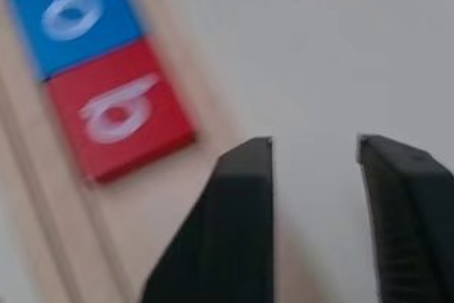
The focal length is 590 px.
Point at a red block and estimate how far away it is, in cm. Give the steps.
Location: (120, 110)
Edge pixels: (97, 58), (144, 164)
Apparent size = sqrt((144 - 97)^2 + (164 - 58)^2) = 116 px
Real size ≈ 3.2 cm
Distance from the camera = focal length * real size / apparent size = 590 * 3.2 / 116 = 16.3 cm
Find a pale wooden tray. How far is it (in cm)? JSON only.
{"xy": [93, 241], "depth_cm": 14.6}
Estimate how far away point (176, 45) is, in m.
0.173
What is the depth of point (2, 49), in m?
0.164
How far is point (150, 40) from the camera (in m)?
0.168
